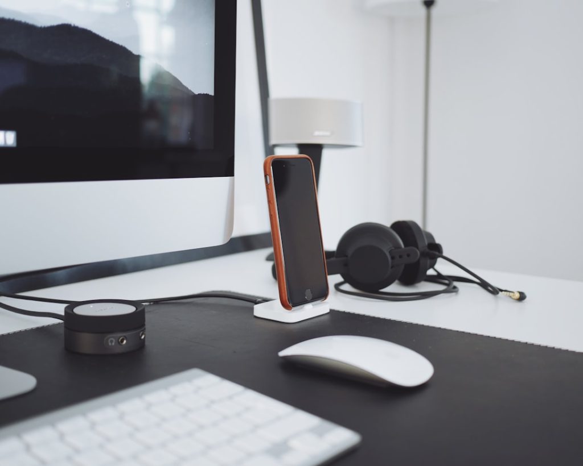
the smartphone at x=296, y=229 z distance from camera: 0.798 m
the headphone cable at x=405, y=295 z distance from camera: 0.906 m
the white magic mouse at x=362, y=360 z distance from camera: 0.645 m
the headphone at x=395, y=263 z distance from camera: 0.909 m
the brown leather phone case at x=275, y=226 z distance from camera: 0.772 m
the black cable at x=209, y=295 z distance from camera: 0.874 m
